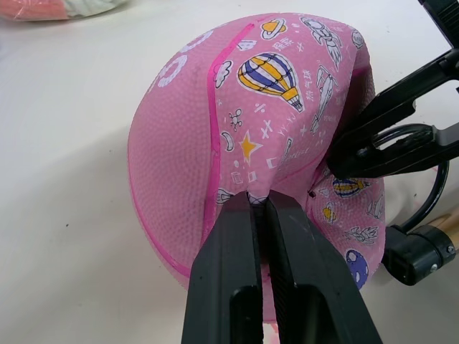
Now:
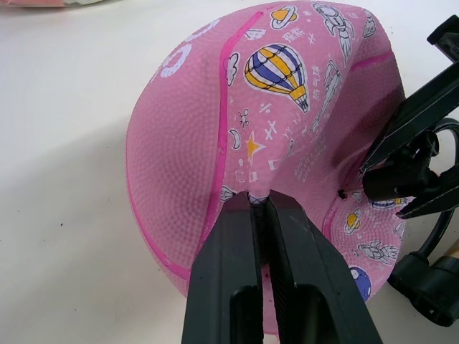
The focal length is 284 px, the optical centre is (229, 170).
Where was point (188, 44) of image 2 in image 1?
[184, 55]
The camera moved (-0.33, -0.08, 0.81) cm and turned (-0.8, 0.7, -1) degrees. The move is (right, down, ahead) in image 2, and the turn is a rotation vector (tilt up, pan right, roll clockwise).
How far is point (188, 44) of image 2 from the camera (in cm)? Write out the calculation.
Match in image 1: (184, 55)
Lens distortion: small
Without the rotation = (184, 55) rotated by (0.8, -0.7, 1) degrees = (182, 49)
Disparity in x = 182 - 188 = -6 px, too small to triangulate
Depth by eye ≈ 11.6 cm
